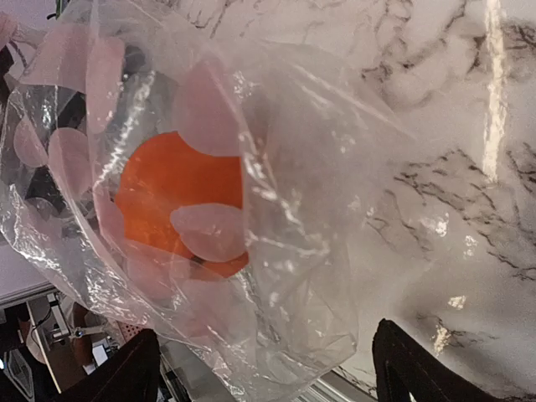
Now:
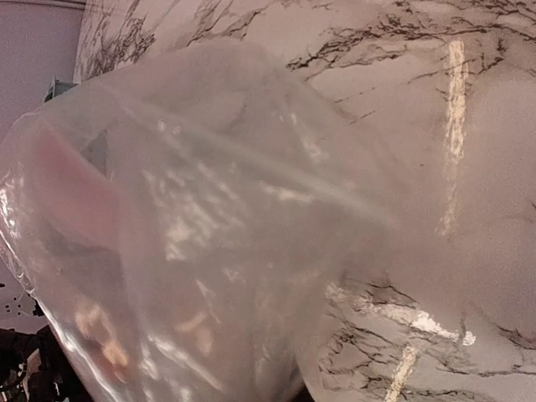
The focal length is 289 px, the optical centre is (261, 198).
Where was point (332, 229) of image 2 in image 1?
out of view
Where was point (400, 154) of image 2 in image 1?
out of view
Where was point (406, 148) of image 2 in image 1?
out of view
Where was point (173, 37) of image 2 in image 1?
out of view
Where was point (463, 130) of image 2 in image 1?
out of view
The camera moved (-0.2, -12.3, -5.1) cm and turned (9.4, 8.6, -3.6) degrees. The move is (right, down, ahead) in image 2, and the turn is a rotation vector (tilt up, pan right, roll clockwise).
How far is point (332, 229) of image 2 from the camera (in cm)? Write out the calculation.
In image 1: out of view, so can't triangulate
Estimated depth ≈ 12.8 cm
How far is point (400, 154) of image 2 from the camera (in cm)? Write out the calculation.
In image 1: out of view, so can't triangulate
Estimated depth ≈ 10.9 cm
